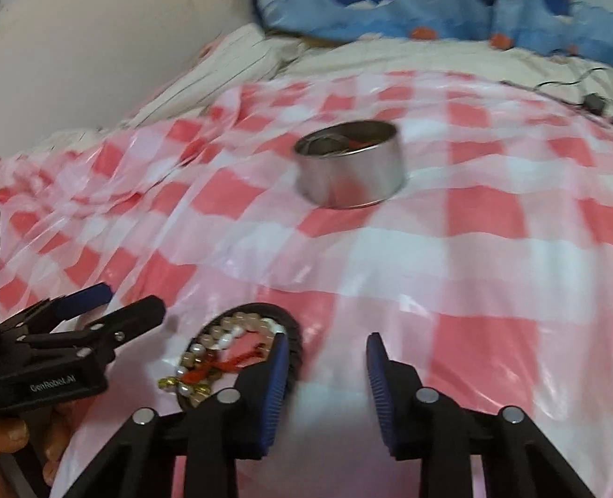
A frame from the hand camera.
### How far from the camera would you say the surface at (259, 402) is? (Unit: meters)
approximately 0.078 m

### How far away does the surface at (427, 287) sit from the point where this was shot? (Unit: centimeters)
approximately 14.6 cm

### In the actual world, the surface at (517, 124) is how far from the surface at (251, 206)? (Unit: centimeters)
approximately 33.0 cm

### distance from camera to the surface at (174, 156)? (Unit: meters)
approximately 0.373 m

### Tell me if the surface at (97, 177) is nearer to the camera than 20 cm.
no

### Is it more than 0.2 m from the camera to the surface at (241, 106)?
yes

